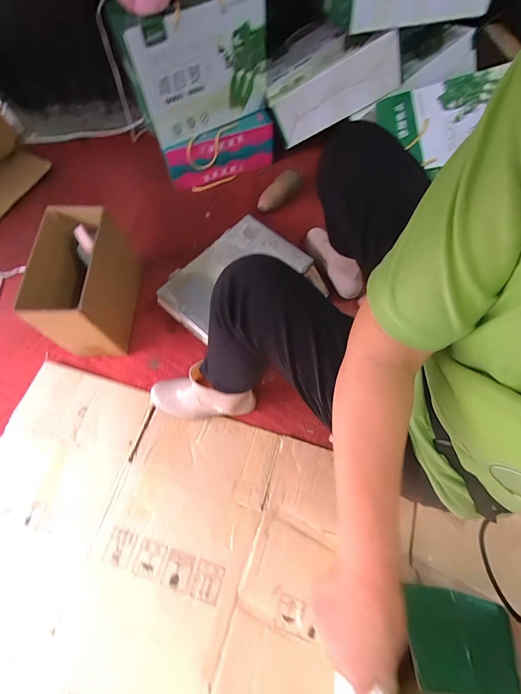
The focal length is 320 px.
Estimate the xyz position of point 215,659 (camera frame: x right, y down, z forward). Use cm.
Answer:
(-8.2, 57.0, 57.9)

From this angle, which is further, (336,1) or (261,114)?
(261,114)

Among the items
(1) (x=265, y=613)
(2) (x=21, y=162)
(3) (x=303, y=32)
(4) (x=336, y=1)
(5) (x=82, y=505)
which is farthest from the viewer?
(2) (x=21, y=162)

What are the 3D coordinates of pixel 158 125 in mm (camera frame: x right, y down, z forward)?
(-271, -589, 838)

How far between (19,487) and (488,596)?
3.183 ft

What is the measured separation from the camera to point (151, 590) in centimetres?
62.2

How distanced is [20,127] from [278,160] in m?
0.953

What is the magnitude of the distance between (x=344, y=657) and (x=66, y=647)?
604mm

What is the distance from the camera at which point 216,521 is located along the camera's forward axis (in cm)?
67.5

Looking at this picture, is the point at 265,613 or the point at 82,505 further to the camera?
the point at 82,505

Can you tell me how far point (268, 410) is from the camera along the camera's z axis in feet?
2.436

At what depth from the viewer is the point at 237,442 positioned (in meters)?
0.743

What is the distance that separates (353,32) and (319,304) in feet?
2.544

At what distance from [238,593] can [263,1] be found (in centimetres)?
131.1

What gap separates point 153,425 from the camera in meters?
0.740

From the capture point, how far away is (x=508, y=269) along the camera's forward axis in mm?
185

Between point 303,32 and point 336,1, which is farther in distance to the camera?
point 303,32

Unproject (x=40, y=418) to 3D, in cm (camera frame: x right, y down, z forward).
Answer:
(-50.4, 16.3, 72.4)

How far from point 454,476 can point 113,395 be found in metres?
0.699

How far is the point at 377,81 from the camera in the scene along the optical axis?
0.881 meters

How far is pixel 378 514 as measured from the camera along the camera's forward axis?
27.9cm

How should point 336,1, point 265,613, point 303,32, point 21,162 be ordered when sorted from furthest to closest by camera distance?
point 21,162 → point 303,32 → point 336,1 → point 265,613

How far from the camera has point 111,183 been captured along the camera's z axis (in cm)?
110.2
